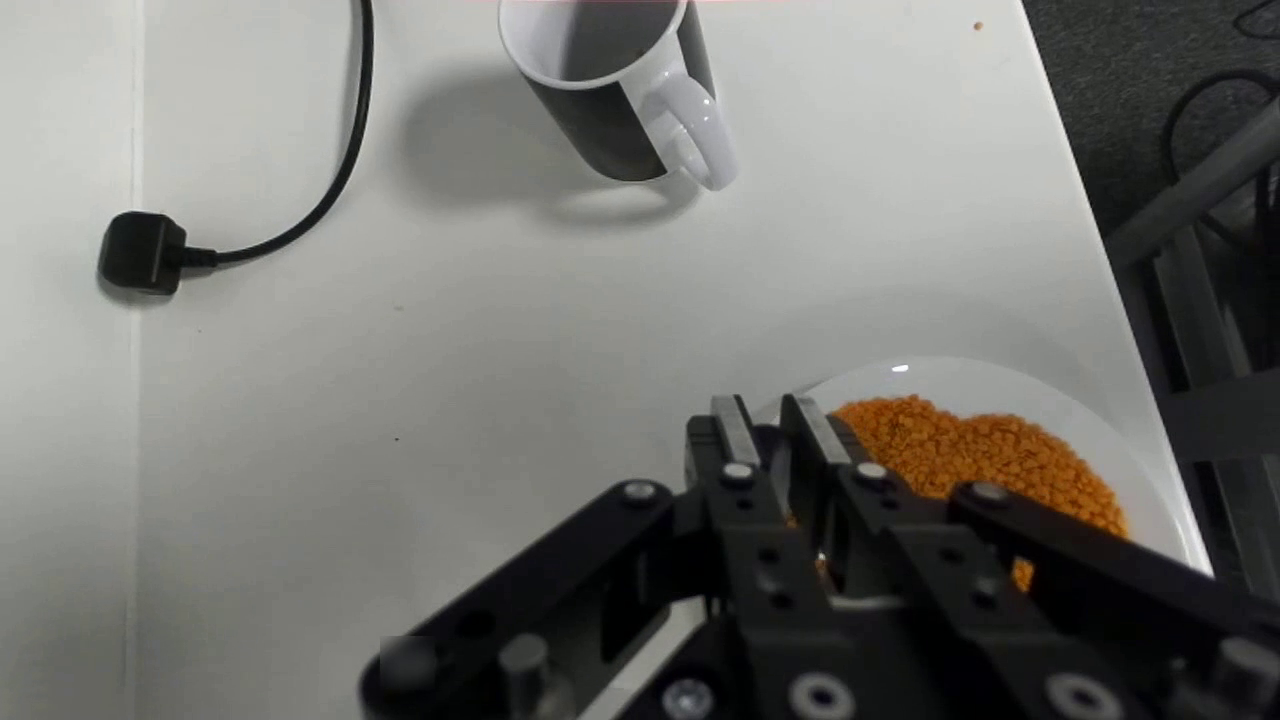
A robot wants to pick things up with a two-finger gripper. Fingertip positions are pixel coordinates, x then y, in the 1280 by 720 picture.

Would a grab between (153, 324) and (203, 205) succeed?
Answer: Yes

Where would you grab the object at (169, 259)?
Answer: [[170, 317], [213, 217]]

